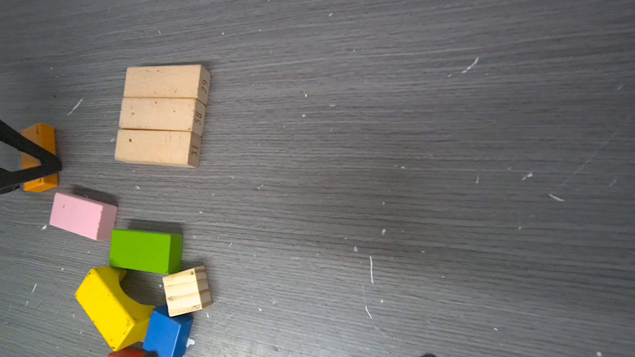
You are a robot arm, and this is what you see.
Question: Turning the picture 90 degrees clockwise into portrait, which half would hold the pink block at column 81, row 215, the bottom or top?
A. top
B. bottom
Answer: A.

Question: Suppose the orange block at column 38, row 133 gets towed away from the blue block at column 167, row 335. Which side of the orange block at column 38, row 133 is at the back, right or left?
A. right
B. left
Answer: A.

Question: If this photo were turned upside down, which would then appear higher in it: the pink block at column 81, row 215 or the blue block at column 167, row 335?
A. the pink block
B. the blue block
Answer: B.

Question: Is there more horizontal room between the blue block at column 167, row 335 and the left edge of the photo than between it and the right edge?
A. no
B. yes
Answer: A.

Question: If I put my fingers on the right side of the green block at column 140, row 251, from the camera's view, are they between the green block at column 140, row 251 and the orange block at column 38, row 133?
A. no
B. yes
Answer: A.

